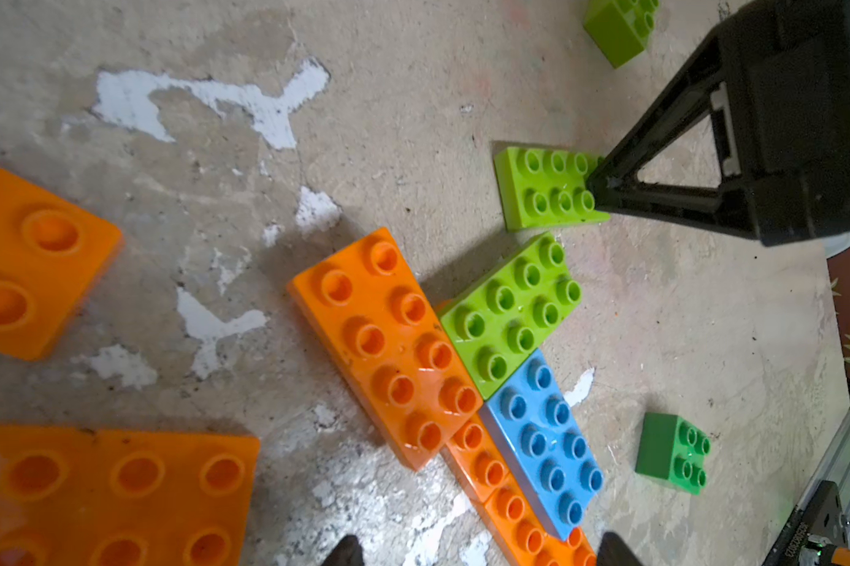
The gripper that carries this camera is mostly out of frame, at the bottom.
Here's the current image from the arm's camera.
How far in front of the tool tip does the blue brick located at (533,429) sit along the tool axis, ignoring sideways offset? Use metres. Use a full sentence. -> The along-axis distance from the fingertips to the blue brick located at (533,429) works out to 0.058m.
I need to point straight at the lime green brick located at (500,319). How much left/right, how much up/down? Use metres. Use a full sentence. -> You point straight at the lime green brick located at (500,319) after moving 0.006m to the right and 0.022m up.
From the fingertips, how far forward (along the gripper axis) is the lime green brick located at (500,319)? Use metres. Use a full sentence. -> For the fingertips to be even with the lime green brick located at (500,319), the arm must advance 0.073m.
